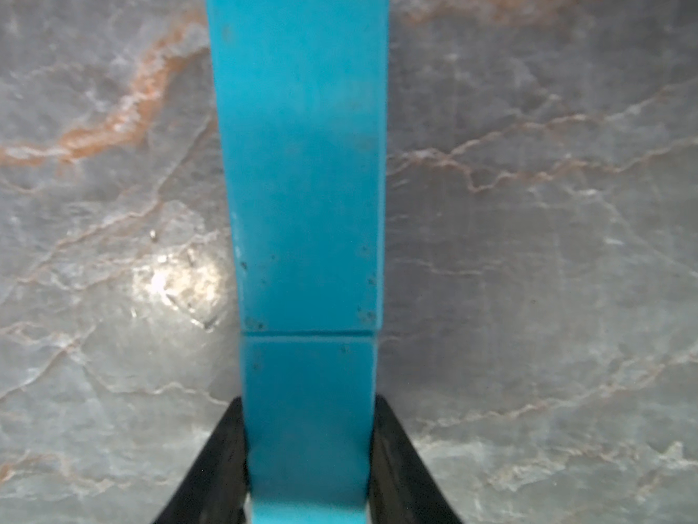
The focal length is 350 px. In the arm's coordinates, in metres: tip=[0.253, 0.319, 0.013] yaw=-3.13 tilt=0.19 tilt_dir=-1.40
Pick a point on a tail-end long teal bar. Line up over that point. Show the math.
Tail-end long teal bar: pixel (306, 371)
Spot straight below the gripper: (306, 422)
Error right in the image ≈ 0.001 m
Error up in the image ≈ 0.024 m
Image right, in the arm's axes = (cos(yaw), sin(yaw)) = (cos(-3.13), sin(-3.13)) = (-1.000, -0.012)
Image up, in the arm's axes = (-sin(yaw), cos(yaw)) = (0.012, -1.000)
Move = error right · image right + error up · image up = 0.001 · (-1.000, -0.012) + 0.024 · (0.012, -1.000) = (-0.001, -0.024) m
Goal = tip + move = (0.253, 0.319) + (-0.001, -0.024) = (0.252, 0.295) m
Distance to move = √((-0.001)² + (-0.024)²) = 0.024 m
Lined up before moving (within 0.02 m)? 0.024 ≥ 0.02, so no
